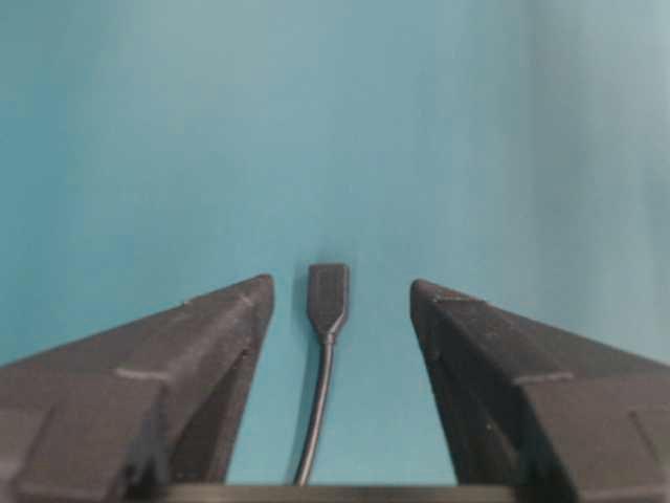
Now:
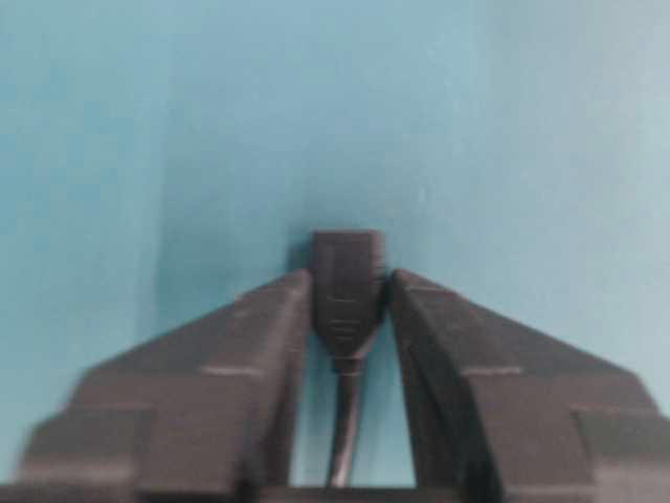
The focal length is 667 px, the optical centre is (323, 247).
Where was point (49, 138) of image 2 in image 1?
[177, 211]
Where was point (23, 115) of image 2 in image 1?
[164, 199]
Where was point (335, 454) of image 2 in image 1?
[319, 375]
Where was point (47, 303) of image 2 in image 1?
[166, 293]
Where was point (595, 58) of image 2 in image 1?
[459, 186]
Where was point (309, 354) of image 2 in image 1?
[307, 327]
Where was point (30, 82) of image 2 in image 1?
[170, 183]
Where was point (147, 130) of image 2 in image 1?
[229, 209]
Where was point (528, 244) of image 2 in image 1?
[425, 274]
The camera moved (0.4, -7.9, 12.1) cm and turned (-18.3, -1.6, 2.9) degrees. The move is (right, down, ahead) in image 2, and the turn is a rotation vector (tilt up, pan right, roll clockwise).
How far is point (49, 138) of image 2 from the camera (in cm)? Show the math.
In image 1: (177, 211)
Lens distortion: small
Corrected for the turn = (177, 211) rotated by (18.3, 1.6, -2.9) degrees = (180, -5)
Shift in y = -5 - 138 = -143 px
Pixels from centre = -5 - 247 = -252 px
Depth = (focal length * move down - pixels from centre * move ahead) / shift = (667 * (-7.9) - (-252) * 12.1) / (-143) = (-5269.3 - (-3049.2)) / (-143) = -2220.1 / (-143) = 15.5 cm
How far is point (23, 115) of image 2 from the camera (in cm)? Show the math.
In image 1: (164, 199)
Lens distortion: small
Corrected for the turn = (164, 199) rotated by (18.3, 1.6, -2.9) degrees = (164, -18)
Shift in x = 164 - 23 = 141 px
Pixels from centre = 164 - 323 = -159 px
Depth = (focal length * move right - pixels from centre * move ahead) / shift = (667 * 0.4 - (-159) * 12.1) / 141 = (266.8 - (-1923.9)) / 141 = 2190.7 / 141 = 15.5 cm
